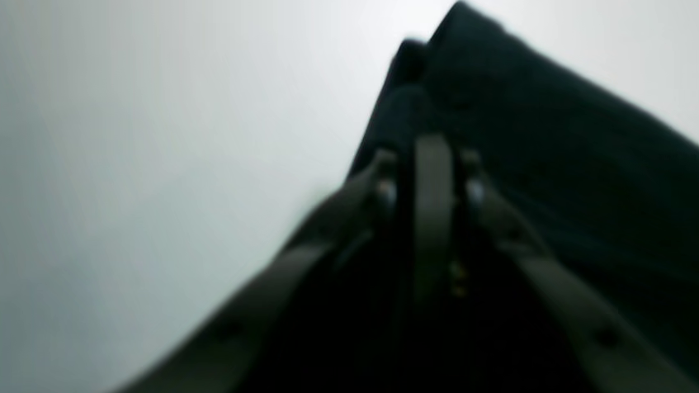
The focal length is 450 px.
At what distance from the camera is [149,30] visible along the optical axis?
161 millimetres

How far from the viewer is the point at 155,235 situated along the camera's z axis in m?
0.15

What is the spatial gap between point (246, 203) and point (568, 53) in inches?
5.29

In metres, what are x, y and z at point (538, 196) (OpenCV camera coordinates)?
(0.071, 0.000, 0.161)

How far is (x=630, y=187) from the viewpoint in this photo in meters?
0.16

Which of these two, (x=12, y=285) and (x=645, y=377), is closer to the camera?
(x=645, y=377)

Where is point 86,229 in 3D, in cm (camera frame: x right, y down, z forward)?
(-8.1, 1.0, 15.4)

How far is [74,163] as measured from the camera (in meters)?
0.15

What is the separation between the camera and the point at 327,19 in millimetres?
164

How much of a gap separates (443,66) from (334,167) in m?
0.05

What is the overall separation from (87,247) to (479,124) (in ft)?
0.44

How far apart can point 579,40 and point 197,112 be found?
0.15 m

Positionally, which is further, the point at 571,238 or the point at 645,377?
the point at 571,238

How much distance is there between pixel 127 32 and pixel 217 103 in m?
0.04

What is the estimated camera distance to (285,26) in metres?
0.16

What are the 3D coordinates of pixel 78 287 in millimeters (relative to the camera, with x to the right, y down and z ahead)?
(-82, 28, 152)

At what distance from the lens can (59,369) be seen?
0.15 m

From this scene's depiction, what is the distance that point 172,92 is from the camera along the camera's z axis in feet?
0.52

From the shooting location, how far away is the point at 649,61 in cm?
16.9
